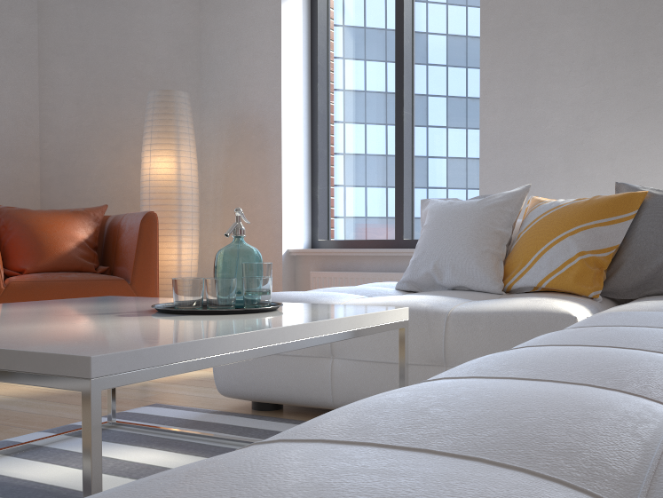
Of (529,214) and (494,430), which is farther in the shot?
(529,214)

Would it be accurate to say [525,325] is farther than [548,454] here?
Yes

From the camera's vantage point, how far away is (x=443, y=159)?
4911 mm

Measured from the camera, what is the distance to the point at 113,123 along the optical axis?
516 cm

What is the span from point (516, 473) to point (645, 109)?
3635mm

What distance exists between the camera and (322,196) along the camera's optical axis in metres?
5.28

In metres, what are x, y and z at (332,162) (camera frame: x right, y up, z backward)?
(0.01, 0.58, -5.32)

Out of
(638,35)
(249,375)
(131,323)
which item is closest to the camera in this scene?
(131,323)

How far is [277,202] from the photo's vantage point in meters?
4.98

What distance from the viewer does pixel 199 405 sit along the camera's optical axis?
304cm

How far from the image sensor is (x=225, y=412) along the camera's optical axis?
2847 mm

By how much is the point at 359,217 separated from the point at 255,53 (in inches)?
48.5

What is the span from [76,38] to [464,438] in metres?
4.95

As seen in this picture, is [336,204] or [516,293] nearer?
[516,293]

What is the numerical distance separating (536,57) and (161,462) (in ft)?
9.74

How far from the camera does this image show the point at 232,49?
5.15 metres

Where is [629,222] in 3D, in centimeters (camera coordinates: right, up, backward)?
(109, 10, -283)

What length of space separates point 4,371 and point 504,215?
2.24m

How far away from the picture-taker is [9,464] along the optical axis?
2.17 meters

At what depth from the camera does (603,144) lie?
3.97 meters

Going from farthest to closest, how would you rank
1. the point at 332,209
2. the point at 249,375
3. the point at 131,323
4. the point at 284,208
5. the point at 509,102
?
the point at 332,209
the point at 284,208
the point at 509,102
the point at 249,375
the point at 131,323

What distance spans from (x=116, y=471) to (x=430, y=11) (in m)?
3.73

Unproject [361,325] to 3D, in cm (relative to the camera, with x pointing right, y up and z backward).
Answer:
(7, -18, -186)
